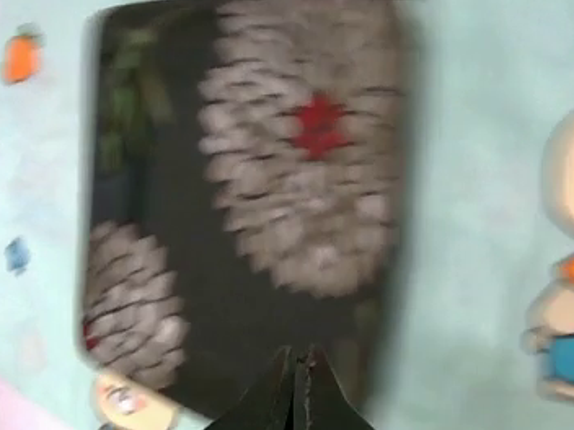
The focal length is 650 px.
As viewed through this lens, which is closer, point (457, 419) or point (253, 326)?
point (457, 419)

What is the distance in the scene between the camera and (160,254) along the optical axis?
1.142ft

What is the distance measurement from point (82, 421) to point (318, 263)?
9.18 inches

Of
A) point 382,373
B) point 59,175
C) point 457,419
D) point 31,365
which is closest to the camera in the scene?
point 457,419

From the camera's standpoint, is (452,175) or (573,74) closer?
(573,74)

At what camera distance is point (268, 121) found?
0.978 feet

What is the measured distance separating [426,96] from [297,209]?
7.4 cm

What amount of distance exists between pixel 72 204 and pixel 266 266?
17.4 cm

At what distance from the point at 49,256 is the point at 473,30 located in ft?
1.033

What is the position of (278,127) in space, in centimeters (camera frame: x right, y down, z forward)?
(-0.4, -3.9, 29.5)

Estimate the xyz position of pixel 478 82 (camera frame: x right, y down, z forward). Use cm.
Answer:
(7.1, -4.9, 23.9)

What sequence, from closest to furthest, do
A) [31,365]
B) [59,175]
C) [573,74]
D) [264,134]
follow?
1. [573,74]
2. [264,134]
3. [59,175]
4. [31,365]

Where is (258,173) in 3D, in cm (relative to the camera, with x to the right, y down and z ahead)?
(-1.3, -1.9, 30.3)

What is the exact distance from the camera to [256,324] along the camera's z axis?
30.2 centimetres

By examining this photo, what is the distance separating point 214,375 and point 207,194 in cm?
9.0

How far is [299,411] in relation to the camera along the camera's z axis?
99mm

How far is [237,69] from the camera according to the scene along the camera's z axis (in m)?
0.305

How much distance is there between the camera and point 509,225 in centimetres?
23.1

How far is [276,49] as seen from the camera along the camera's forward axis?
0.287 metres

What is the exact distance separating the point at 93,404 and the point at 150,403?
59 millimetres

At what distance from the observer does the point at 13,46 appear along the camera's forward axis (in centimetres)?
46.0

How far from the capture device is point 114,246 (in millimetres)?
360

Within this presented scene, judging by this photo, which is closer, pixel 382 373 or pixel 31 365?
pixel 382 373
